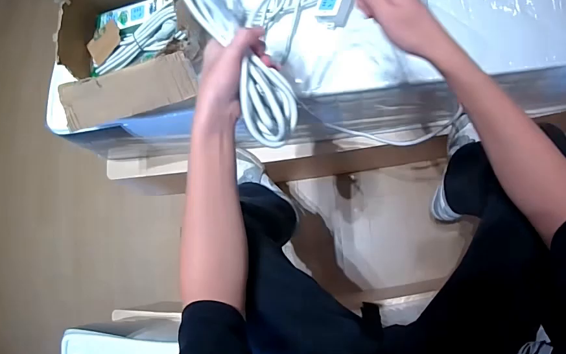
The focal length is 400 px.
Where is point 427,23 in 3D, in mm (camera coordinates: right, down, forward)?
(144, -146, 353)

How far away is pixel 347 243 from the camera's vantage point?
1056 millimetres

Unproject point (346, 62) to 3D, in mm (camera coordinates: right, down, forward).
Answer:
(114, -201, 682)

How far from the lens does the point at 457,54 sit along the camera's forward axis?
0.352 metres

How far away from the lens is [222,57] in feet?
1.320

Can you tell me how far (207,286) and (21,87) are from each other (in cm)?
142.5

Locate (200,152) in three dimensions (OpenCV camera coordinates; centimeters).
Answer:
(-8.5, -2.4, 40.7)

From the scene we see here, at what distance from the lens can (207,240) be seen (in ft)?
1.324

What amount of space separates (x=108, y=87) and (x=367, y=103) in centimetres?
46.5

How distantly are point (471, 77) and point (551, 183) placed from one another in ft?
0.442

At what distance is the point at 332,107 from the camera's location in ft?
2.375

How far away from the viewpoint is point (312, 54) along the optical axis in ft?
2.270

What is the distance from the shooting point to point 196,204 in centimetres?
40.6

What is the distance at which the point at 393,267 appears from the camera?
1011 millimetres

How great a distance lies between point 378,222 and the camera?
1.064m
